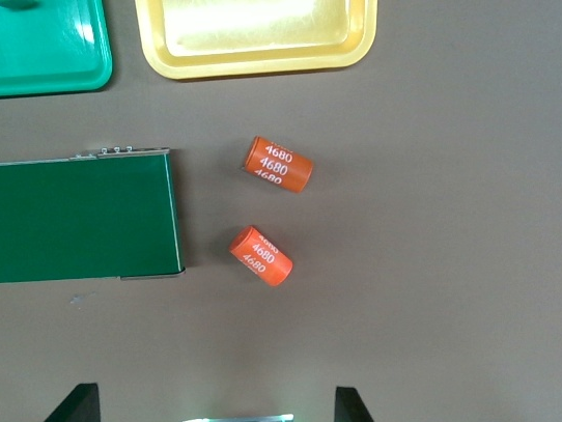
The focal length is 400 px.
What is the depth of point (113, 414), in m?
0.693
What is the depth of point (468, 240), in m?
0.576
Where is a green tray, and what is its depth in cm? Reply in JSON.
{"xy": [17, 89], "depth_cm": 46.9}
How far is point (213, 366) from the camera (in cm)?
65.7
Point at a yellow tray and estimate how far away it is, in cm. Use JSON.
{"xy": [255, 67], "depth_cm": 46.5}
